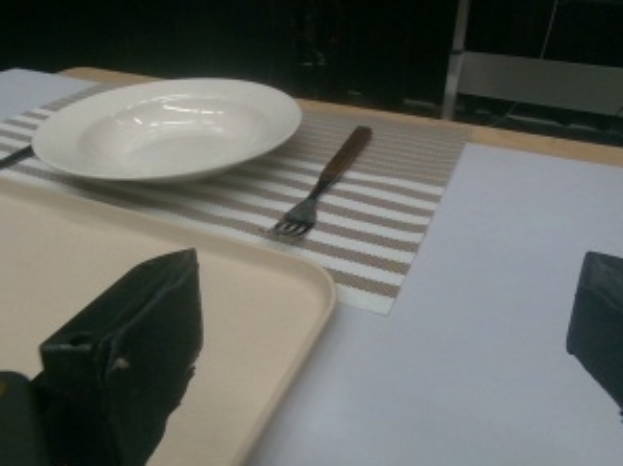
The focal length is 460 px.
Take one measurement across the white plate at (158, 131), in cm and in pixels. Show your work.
Actual span ≈ 20.6 cm
Opposite edges: (33, 143), (301, 118)
Apparent span = √((301 − 33)² + (143 − 118)²) = 269 px
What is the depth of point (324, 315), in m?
0.231
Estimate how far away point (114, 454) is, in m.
0.065
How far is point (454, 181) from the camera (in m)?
0.369
